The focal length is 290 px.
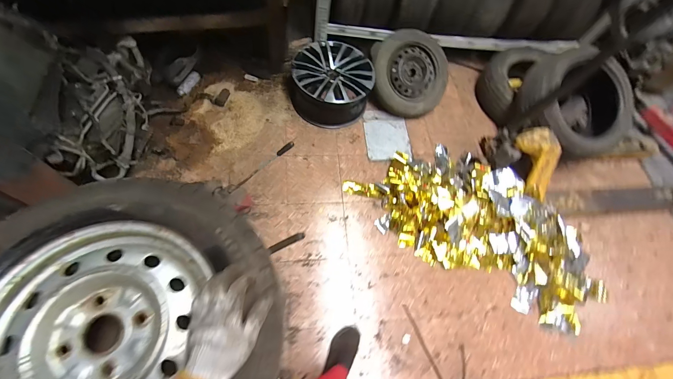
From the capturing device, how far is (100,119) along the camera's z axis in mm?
1164

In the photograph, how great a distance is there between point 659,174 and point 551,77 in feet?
2.78

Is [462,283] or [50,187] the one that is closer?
[50,187]

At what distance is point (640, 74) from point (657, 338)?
124.3cm

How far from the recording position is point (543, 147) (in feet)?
4.33

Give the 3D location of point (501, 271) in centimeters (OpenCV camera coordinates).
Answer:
(82.8, 41.1, 147.6)

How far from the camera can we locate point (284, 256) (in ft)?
4.58

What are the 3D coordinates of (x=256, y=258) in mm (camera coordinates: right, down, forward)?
(-148, 127, 546)

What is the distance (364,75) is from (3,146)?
4.443 feet

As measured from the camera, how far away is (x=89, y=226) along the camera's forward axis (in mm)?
533

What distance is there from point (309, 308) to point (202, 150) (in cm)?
95.7

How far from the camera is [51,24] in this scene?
1.05 meters

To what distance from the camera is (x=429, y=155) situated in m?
1.68

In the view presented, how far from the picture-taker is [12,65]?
95.4 cm

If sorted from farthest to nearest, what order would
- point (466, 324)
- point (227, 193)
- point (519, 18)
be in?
point (519, 18), point (466, 324), point (227, 193)

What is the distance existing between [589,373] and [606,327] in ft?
0.79

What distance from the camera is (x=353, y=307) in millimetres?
1355

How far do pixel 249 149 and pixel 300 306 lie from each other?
2.733 ft

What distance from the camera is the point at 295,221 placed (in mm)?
1482

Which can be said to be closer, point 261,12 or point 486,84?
point 261,12

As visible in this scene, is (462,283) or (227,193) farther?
(462,283)

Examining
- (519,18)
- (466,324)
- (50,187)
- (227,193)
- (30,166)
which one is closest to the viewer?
(30,166)

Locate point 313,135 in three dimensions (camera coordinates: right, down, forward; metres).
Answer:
(-0.126, -0.303, 1.644)
